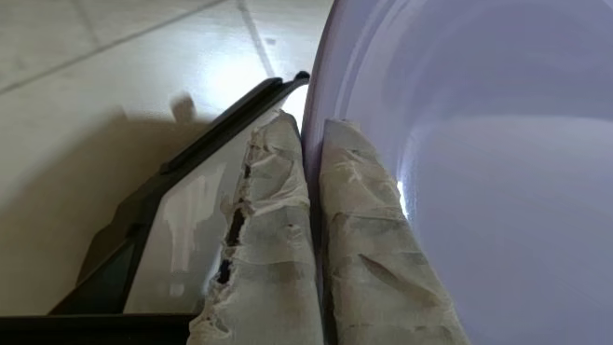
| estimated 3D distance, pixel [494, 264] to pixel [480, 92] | 0.049 metres |
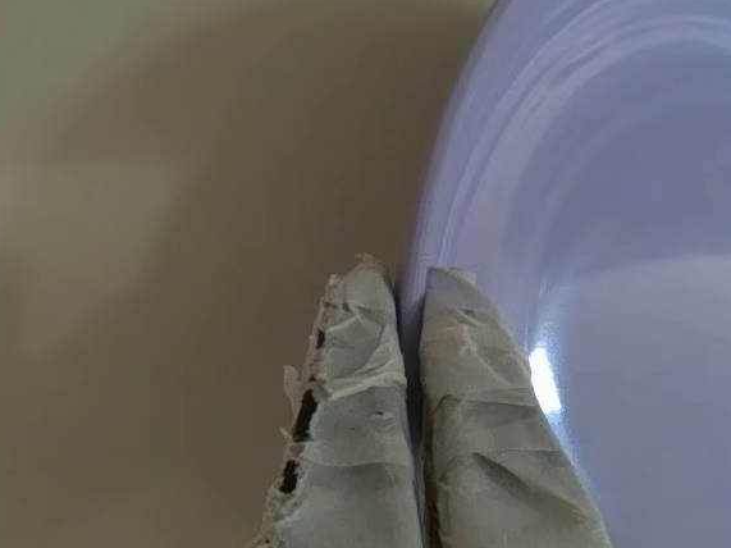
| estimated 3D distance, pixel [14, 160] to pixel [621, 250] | 0.129 metres |
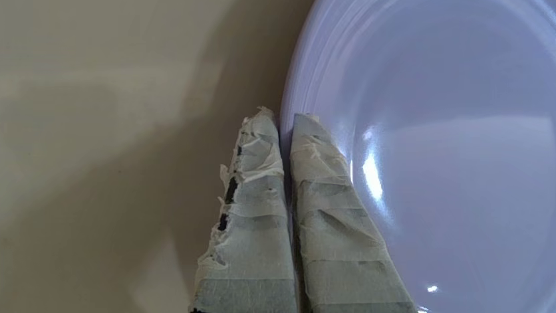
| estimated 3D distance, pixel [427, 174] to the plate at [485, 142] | 0.034 metres |
